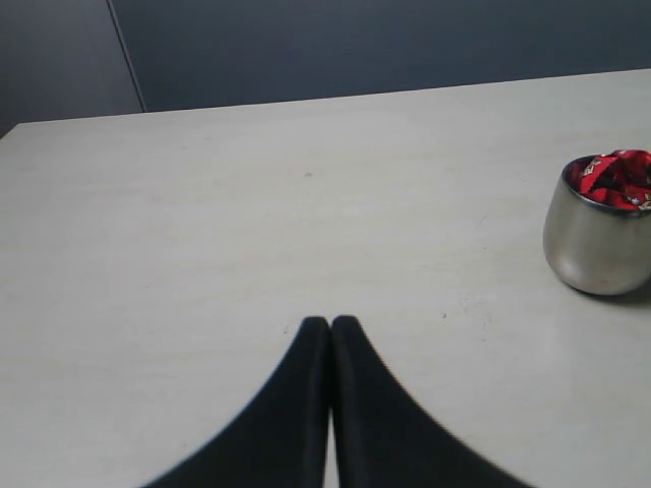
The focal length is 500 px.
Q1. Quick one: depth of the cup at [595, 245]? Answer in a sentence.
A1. It's about 336 mm away.

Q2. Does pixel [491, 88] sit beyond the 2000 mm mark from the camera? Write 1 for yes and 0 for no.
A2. 0

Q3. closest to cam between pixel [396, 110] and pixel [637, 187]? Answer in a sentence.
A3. Pixel [637, 187] is nearer.

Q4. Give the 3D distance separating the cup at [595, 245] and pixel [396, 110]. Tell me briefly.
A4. Roughly 369 mm in a straight line.

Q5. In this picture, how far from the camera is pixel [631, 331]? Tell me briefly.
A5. Roughly 333 mm.

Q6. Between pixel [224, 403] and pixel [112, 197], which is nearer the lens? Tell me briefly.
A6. Looks like pixel [224, 403].

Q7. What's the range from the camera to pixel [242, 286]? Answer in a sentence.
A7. The depth is 402 mm.

